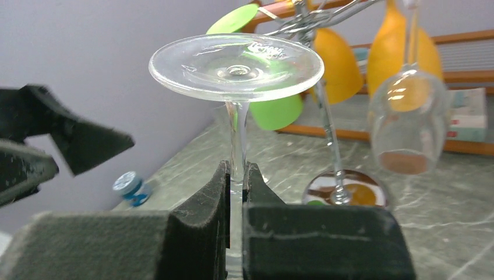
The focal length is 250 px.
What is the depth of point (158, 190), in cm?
67.1
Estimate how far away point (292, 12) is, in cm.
41.7
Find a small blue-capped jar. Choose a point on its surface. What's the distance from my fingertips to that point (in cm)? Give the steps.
Where the fingertips would meet: at (241, 170), depth ≈ 14.9 cm
Small blue-capped jar: at (131, 186), depth ≈ 62.4 cm
Ahead = object depth - fingertip depth = 62.4 - 14.9 = 47.5 cm
Right of the fingertips ≈ -29.3 cm
Down from the fingertips ≈ 10.0 cm
Total distance = sqrt(ahead^2 + right^2 + down^2) = sqrt(47.5^2 + (-29.3)^2 + 10.0^2) = 56.7 cm
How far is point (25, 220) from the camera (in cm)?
58.4
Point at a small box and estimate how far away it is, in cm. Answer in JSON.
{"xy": [469, 118], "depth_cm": 42.5}
